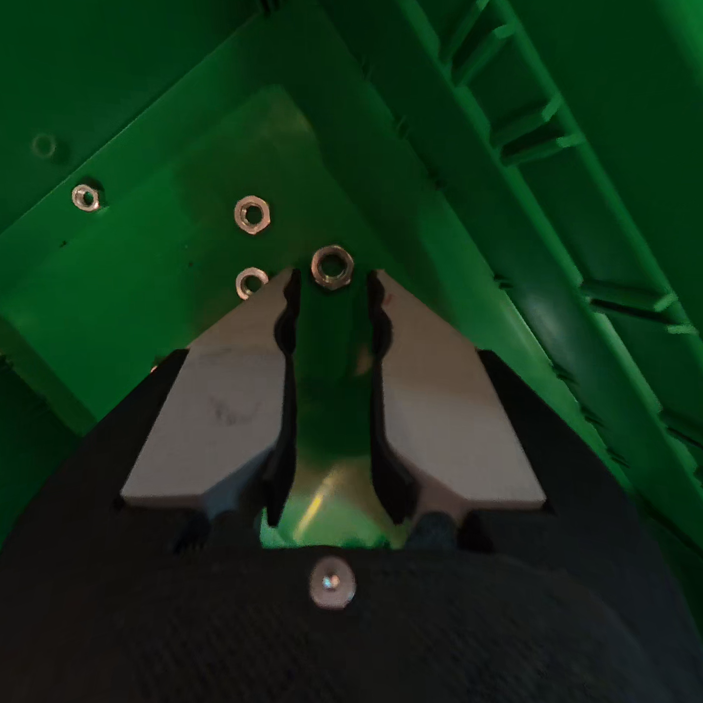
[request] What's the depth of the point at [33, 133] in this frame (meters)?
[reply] 0.110 m
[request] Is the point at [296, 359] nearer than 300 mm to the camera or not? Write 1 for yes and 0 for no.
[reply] 1
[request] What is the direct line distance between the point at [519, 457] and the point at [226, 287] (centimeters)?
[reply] 12.3 cm
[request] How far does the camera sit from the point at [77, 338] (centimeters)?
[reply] 15.9 cm
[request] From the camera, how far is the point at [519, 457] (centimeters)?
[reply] 7.3 cm
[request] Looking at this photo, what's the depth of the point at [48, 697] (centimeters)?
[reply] 4.4 cm
